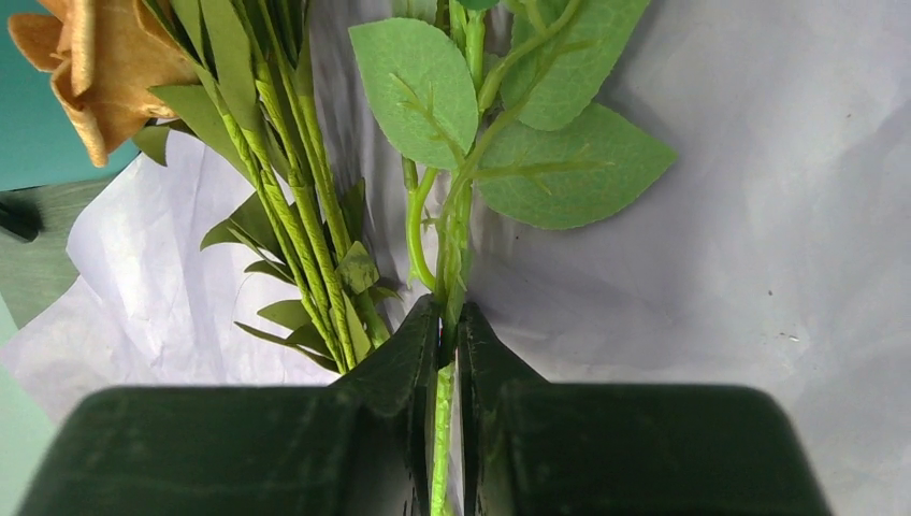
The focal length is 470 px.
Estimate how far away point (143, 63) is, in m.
0.12
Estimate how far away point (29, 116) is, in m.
0.18
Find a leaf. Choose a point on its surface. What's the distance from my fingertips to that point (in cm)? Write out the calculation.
Where the fingertips would meet: at (448, 312), depth ≈ 14.9 cm
Leaf: at (419, 88), depth ≈ 11.1 cm
Forward = object depth - fingertip depth = 11.1 - 14.9 = -3.8 cm
Right of the fingertips ≈ -0.6 cm
Down from the fingertips ≈ -5.8 cm
Straight-line distance = √(forward² + right² + down²) = √((-3.8)² + (-0.6)² + (-5.8)²) = 7.0 cm
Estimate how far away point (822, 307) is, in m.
0.09
